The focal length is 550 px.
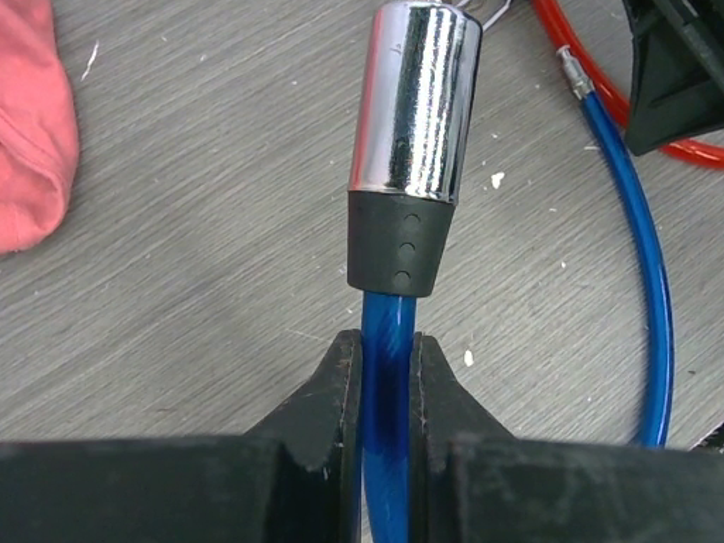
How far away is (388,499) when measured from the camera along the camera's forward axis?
0.418 feet

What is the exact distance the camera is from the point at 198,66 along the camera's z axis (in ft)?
1.062

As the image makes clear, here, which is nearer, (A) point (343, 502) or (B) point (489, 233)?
(A) point (343, 502)

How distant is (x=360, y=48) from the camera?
1.093 ft

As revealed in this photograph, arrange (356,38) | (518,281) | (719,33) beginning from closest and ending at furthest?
(719,33) → (518,281) → (356,38)

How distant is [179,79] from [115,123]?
0.044m

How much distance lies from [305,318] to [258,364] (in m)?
0.035

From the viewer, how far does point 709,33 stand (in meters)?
0.232

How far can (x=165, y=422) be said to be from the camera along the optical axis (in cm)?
28.6

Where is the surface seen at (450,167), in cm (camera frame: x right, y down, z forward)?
(1.9, -2.2, 11.4)

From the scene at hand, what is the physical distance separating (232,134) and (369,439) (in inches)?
9.26

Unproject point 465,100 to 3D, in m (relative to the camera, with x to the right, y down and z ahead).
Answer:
(0.021, -0.035, 0.114)

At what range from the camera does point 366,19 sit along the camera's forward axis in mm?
337

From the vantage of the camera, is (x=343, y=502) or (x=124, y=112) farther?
(x=124, y=112)

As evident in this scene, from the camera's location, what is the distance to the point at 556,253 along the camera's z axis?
318 mm

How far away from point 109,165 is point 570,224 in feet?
0.865

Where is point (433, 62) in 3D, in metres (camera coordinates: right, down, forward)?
(0.014, -0.041, 0.109)

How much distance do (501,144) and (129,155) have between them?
213 mm

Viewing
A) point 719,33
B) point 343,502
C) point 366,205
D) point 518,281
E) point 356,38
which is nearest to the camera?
point 343,502

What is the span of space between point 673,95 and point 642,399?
0.545 feet

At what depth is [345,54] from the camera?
0.332 meters

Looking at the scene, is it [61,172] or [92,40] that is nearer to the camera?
[61,172]

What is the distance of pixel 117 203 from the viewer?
1.002 ft
